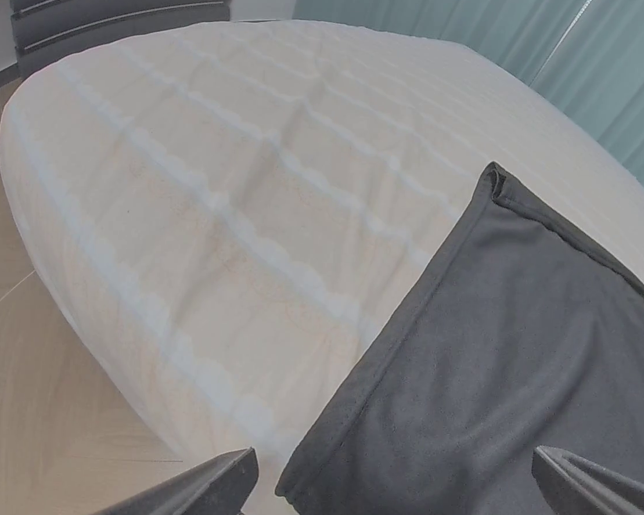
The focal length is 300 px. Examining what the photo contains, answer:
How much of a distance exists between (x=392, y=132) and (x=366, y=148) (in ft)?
0.19

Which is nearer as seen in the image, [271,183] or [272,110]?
[271,183]

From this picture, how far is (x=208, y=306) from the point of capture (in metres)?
0.16

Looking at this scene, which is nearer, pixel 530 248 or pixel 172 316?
pixel 172 316

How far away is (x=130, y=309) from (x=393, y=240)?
0.17m

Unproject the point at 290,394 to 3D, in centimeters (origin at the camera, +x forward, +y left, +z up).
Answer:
(13.8, 1.7, -6.5)

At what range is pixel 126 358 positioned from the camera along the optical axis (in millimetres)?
145

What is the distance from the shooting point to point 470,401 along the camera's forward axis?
142mm

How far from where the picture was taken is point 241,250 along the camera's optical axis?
0.18 meters

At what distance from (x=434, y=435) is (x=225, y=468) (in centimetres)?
10.6

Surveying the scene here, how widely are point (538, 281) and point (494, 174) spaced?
0.14 m

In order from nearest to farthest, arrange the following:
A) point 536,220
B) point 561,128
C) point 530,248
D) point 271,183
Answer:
1. point 271,183
2. point 530,248
3. point 536,220
4. point 561,128

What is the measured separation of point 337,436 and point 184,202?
169 mm

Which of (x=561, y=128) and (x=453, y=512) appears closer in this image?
(x=453, y=512)

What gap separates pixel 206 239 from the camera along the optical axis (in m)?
0.18

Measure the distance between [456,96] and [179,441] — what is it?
0.60m

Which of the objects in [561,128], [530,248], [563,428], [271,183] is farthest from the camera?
[561,128]

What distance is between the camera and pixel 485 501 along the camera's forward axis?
0.346 ft

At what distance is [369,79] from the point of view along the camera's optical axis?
414 mm

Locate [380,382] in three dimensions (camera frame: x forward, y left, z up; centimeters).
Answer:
(14.5, -2.9, -6.4)

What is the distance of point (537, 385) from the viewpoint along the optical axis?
0.15 m

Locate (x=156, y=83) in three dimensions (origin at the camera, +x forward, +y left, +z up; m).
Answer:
(0.291, 0.179, 0.183)

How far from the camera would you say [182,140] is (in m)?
0.24
